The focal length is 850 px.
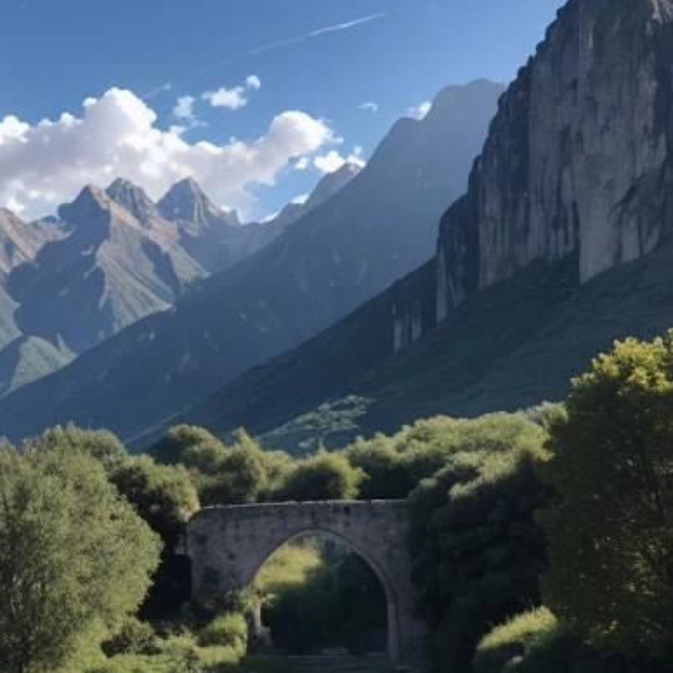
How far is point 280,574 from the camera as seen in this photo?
63.0m

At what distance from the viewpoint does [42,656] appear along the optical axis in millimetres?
22803

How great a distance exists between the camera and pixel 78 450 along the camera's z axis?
42.7 meters

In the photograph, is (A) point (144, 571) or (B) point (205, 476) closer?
(A) point (144, 571)

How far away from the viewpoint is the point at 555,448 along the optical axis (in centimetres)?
2194

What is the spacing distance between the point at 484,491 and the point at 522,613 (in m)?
5.92

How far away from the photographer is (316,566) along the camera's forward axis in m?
66.5

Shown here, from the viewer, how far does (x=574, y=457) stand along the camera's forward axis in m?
21.4

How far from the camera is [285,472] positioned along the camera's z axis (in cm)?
6010

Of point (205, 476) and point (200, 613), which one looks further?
point (205, 476)

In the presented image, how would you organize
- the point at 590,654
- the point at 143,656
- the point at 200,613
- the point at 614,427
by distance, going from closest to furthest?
1. the point at 614,427
2. the point at 590,654
3. the point at 143,656
4. the point at 200,613

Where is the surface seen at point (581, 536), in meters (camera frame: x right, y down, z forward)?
(5.97, 4.99, 21.34)

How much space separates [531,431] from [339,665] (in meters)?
19.0

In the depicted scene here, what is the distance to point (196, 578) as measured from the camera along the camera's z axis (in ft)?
154

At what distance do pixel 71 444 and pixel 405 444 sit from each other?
25.9 meters

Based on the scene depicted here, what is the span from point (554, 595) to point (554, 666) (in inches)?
206

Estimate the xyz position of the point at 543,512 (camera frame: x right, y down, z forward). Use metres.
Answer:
(5.37, 4.69, 22.74)

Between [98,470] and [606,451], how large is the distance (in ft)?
74.2

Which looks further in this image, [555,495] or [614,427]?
[555,495]

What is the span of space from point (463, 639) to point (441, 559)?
4540mm

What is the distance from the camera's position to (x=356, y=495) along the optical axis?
57824 mm

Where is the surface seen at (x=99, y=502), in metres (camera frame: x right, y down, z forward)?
(-9.43, 6.62, 32.62)

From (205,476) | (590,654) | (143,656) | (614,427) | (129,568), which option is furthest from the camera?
(205,476)
